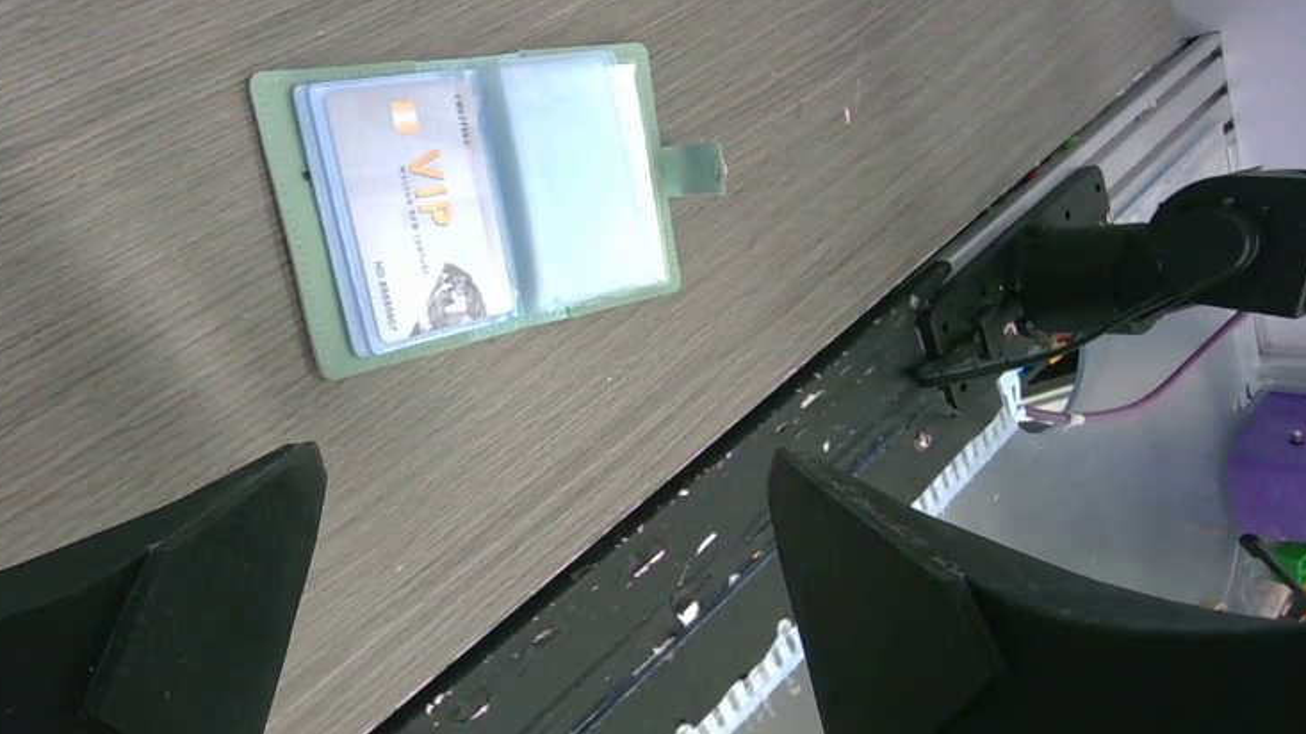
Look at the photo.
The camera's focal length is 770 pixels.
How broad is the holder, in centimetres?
10.1 centimeters.
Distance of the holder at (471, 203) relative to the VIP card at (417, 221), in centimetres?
2.2 centimeters.
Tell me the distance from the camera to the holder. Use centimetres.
28.1 centimeters.
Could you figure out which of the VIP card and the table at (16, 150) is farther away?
The VIP card.
